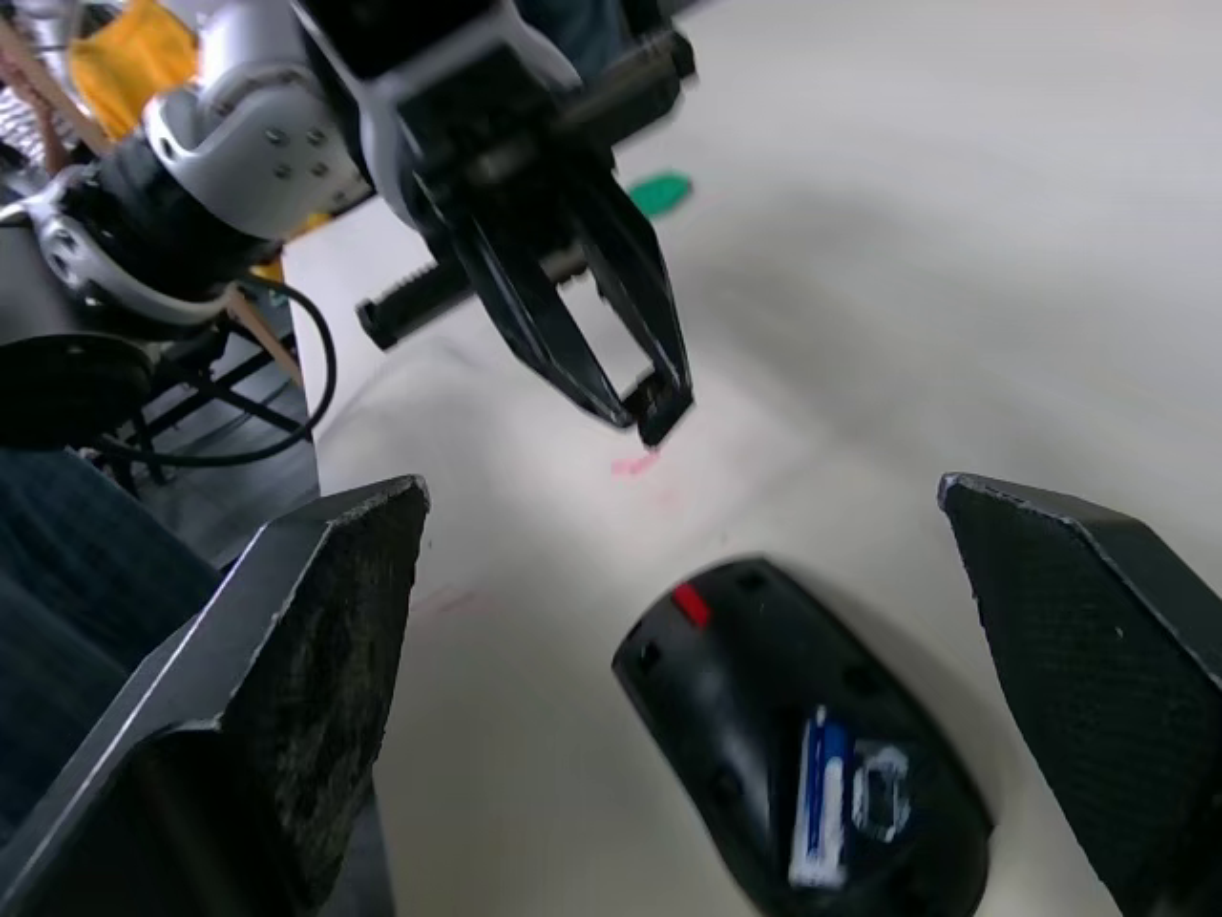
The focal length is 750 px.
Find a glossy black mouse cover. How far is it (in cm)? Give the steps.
Pixel: (736, 669)
Edge pixels: (705, 821), (911, 697)
Size in the image = √((911 − 705)² + (821 − 697)²) = 240 px
True size ≈ 5.6 cm
Depth = focal length × true size / size in the image = 750 × 5.6 / 240 = 17.5 cm
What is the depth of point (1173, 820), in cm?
6.2
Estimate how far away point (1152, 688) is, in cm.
6.3
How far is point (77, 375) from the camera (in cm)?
26.8
